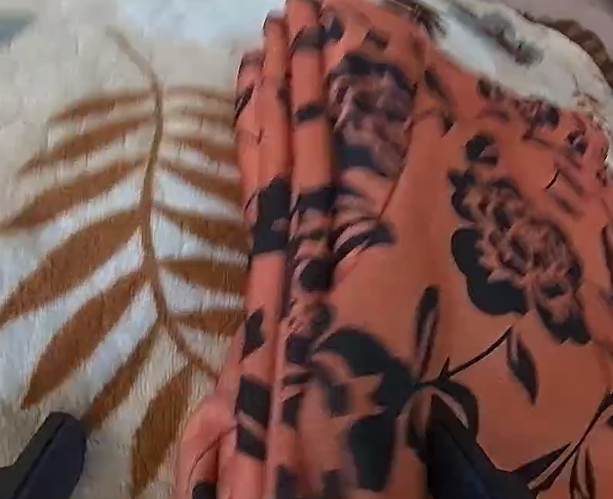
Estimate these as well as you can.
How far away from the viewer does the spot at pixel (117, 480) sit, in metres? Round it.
0.10 m
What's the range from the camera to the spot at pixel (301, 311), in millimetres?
109 mm
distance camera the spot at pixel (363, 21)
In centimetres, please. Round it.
18 cm
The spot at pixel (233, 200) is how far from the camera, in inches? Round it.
6 in
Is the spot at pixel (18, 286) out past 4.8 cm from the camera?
yes
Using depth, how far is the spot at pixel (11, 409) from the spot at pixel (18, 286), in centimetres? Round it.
3 cm
